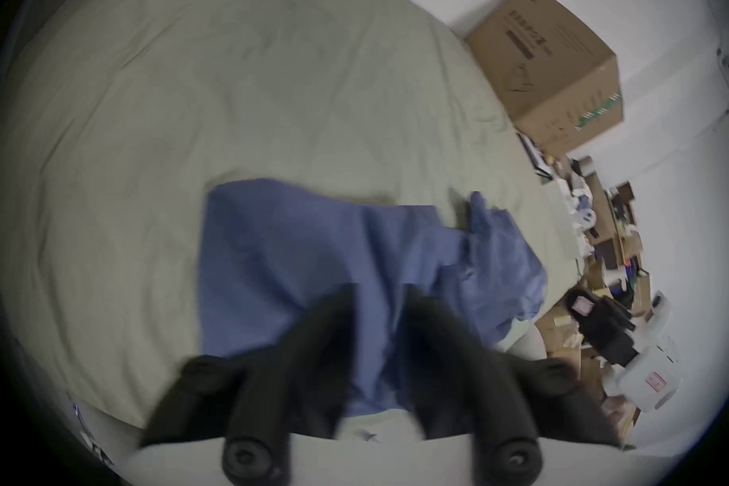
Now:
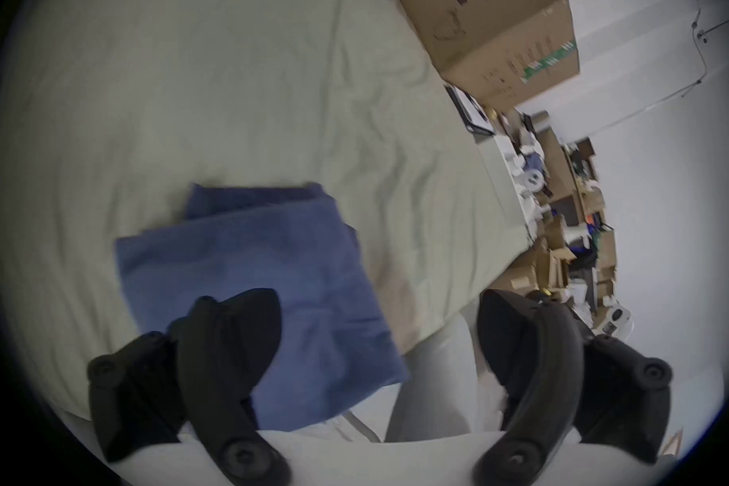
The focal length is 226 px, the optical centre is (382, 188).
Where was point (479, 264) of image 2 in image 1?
[549, 286]
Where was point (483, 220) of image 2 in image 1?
[551, 250]
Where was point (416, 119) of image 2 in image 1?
[506, 161]
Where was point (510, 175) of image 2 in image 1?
[568, 213]
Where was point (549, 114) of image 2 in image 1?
[593, 159]
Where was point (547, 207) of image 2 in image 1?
[592, 248]
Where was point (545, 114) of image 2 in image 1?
[589, 159]
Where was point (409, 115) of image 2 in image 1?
[503, 157]
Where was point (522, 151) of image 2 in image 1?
[574, 194]
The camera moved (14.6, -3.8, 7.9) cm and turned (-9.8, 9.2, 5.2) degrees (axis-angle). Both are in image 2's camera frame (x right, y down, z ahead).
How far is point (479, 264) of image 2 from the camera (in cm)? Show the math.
Match in image 1: (549, 286)
Lens distortion: too large to triangulate
Depth: about 44.0 cm
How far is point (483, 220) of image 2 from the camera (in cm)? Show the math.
Match in image 1: (551, 250)
Lens distortion: too large to triangulate
Depth: about 51.1 cm
